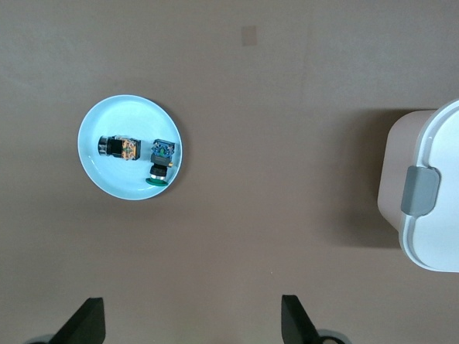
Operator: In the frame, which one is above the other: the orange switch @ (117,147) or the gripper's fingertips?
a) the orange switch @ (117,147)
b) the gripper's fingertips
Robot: a)
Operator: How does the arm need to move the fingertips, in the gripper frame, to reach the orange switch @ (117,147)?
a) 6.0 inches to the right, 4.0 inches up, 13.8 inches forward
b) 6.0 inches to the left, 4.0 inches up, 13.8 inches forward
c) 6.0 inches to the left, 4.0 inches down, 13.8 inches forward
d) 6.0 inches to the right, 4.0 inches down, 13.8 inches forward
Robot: b)
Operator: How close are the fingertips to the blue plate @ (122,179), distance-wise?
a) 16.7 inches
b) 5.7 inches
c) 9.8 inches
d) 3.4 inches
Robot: a)
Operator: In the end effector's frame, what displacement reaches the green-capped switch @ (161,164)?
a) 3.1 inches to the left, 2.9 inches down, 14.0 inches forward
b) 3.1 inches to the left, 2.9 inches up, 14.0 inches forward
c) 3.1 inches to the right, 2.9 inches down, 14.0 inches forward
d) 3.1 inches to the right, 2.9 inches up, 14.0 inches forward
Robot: b)
